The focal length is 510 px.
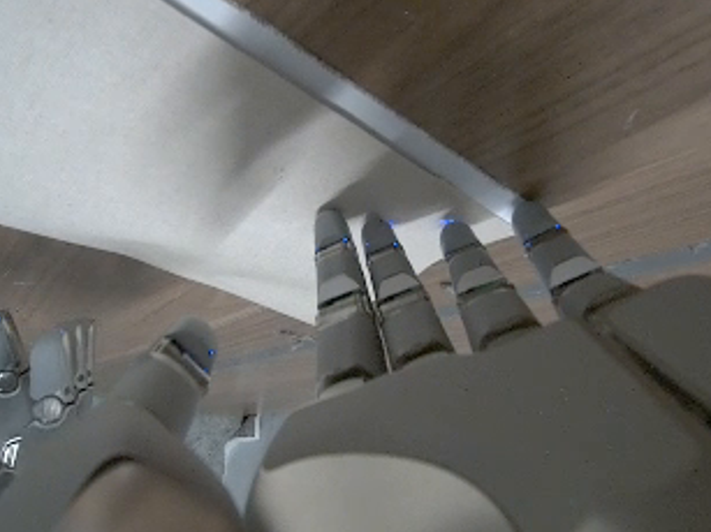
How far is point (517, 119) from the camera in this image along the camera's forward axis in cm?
15.0

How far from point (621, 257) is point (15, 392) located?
0.271m

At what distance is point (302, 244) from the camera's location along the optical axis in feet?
0.741

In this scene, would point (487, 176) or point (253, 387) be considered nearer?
point (487, 176)

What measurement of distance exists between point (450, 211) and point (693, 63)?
8.5 centimetres

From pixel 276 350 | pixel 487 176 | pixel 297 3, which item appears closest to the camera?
pixel 297 3

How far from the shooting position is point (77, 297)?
351mm

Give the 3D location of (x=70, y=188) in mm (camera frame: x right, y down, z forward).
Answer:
(-111, -28, 195)

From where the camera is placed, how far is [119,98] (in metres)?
0.147

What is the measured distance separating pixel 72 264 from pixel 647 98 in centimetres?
29.2

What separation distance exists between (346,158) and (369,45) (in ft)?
0.147

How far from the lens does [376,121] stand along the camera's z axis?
153 mm

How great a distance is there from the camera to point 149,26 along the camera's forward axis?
0.123m

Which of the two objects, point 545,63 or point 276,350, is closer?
point 545,63

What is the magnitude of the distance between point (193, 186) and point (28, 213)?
0.280ft

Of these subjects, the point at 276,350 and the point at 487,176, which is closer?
the point at 487,176

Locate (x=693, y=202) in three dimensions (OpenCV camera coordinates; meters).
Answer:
(0.119, -0.021, 0.185)

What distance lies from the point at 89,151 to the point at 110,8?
0.220 feet

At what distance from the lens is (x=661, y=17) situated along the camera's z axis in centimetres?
11.6

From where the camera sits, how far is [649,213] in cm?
19.5

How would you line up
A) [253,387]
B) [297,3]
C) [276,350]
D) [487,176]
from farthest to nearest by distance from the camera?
[253,387], [276,350], [487,176], [297,3]

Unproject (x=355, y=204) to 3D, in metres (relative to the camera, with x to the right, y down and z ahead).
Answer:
(0.000, -0.022, 0.193)

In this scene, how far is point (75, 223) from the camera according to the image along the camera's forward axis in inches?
8.77
